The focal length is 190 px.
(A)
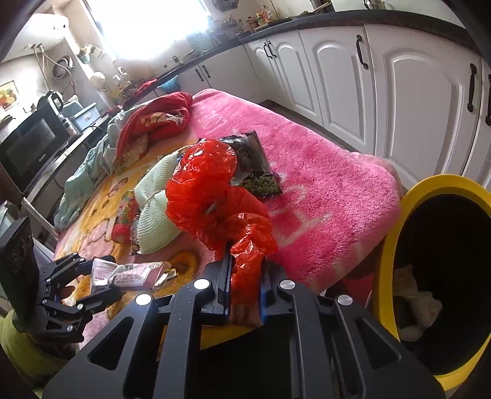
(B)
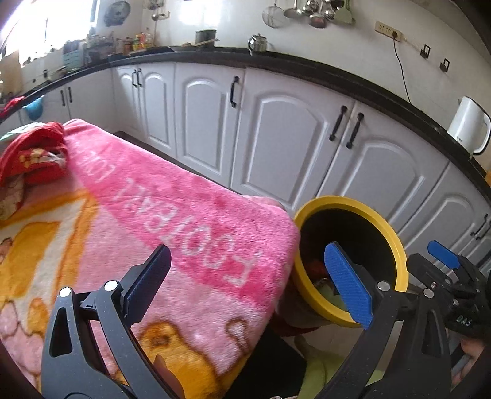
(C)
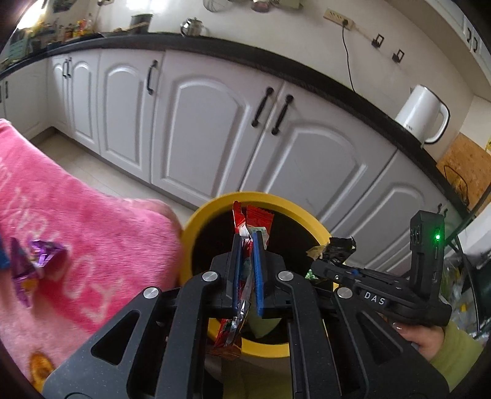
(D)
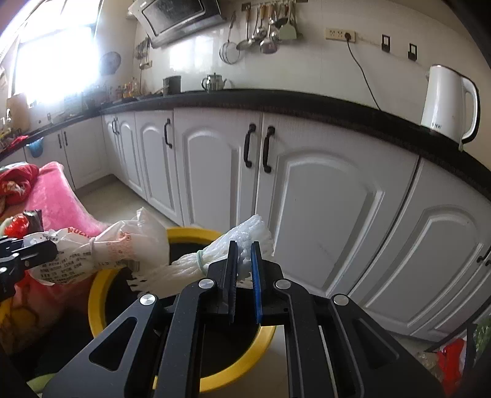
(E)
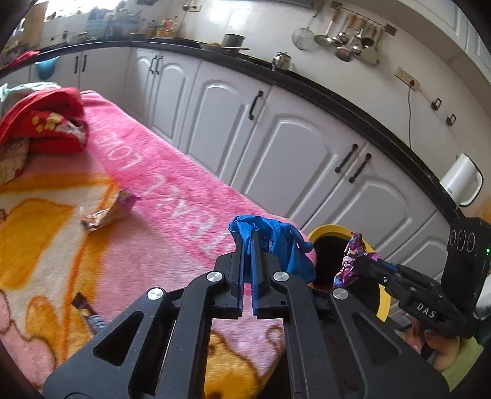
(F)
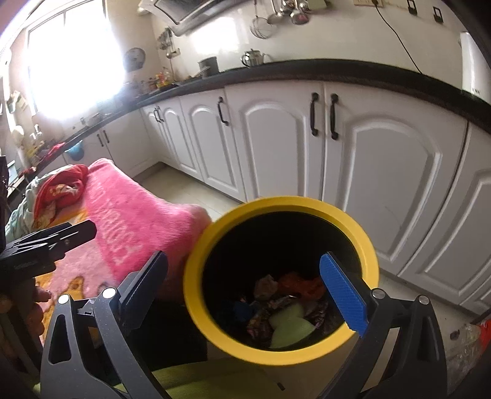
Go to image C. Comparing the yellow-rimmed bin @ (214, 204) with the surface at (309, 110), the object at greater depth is the surface at (309, 110).
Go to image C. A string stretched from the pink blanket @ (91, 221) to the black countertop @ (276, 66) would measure 503mm.
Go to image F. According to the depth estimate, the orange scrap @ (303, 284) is 376mm from the camera.
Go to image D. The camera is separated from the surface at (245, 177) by 565mm.
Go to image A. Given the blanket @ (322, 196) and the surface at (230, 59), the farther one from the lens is the surface at (230, 59).
